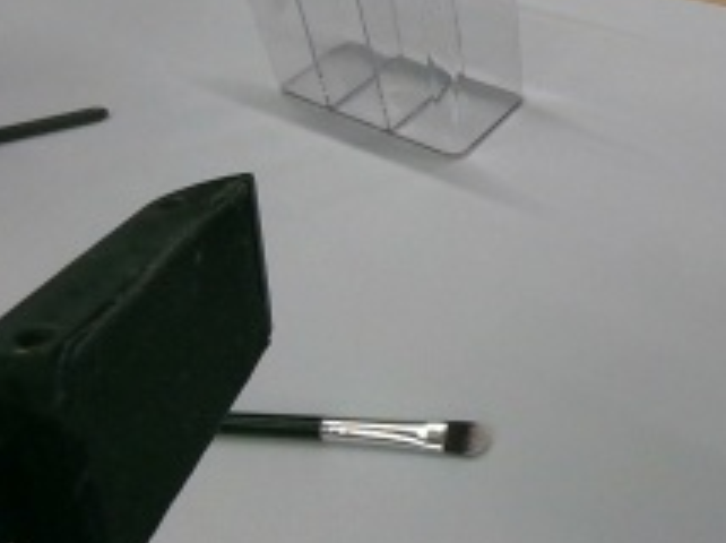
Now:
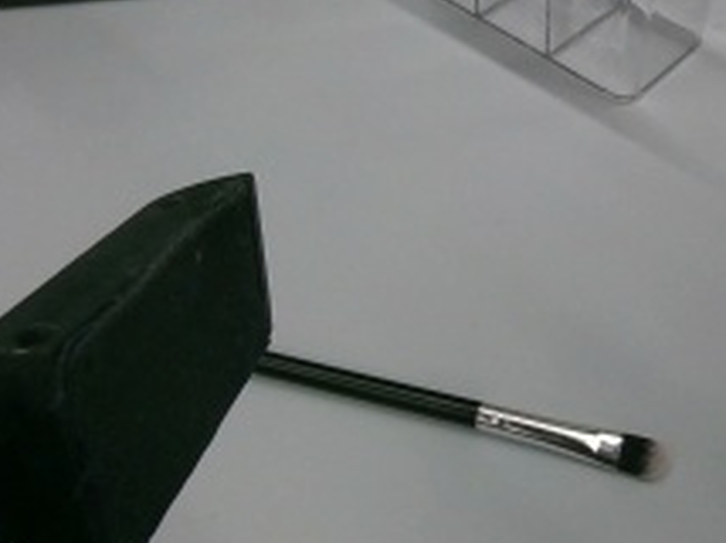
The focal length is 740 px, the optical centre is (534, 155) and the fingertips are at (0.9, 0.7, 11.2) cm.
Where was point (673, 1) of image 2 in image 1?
[483, 67]
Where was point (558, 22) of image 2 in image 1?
[392, 100]
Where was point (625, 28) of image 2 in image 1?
[454, 98]
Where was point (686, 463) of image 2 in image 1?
[508, 438]
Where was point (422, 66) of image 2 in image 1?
[283, 157]
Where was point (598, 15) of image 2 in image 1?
[433, 91]
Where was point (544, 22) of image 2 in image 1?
[381, 103]
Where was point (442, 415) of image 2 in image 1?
[290, 433]
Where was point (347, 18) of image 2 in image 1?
[216, 128]
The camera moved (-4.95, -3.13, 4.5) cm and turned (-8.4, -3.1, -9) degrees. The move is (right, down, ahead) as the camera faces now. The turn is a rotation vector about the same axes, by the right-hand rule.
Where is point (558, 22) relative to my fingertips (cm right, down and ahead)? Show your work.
Same point in image 1: (392, 100)
Lens distortion: small
With the camera's turn undone = (392, 100) rotated by (8.4, 3.1, 9) degrees = (449, -29)
Parallax in x = 449 - 558 = -109 px
Pixels from centre = 449 - 534 = -85 px
Depth = (focal length * move right - pixels from centre * move ahead) / parallax = (740 * (-4.95) - (-85) * 4.5) / (-109) = (-3663 - (-382.5)) / (-109) = -3280.5 / (-109) = 30.1 cm
Right of the camera = (x - centre x) * depth / focal length = (558 - 534) * 30.1 / 740 = 1.0 cm
Down from the camera = (y - centre y) * depth / focal length = (22 - 155) * 30.1 / 740 = -5.4 cm
From the fingertips = (right, down, depth) - fingertips = (1.0, -5.4, 30.1) - (0.9, 0.7, 11.2) = (0.1, -6.1, 18.9) cm
Between the fingers? no
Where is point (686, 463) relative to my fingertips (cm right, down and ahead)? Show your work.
Same point in image 1: (508, 438)
Lens distortion: small
With the camera's turn undone = (508, 438) rotated by (8.4, 3.1, 9) degrees = (514, 315)
Parallax in x = 514 - 686 = -172 px
Pixels from centre = 514 - 534 = -20 px
Depth = (focal length * move right - pixels from centre * move ahead) / parallax = (740 * (-4.95) - (-20) * 4.5) / (-172) = (-3663 - (-90)) / (-172) = -3573 / (-172) = 20.8 cm
Right of the camera = (x - centre x) * depth / focal length = (686 - 534) * 20.8 / 740 = 4.3 cm
Down from the camera = (y - centre y) * depth / focal length = (463 - 155) * 20.8 / 740 = 8.7 cm
From the fingertips = (right, down, depth) - fingertips = (4.3, 8.7, 20.8) - (0.9, 0.7, 11.2) = (3.4, 8.0, 9.6) cm
Between the fingers? no
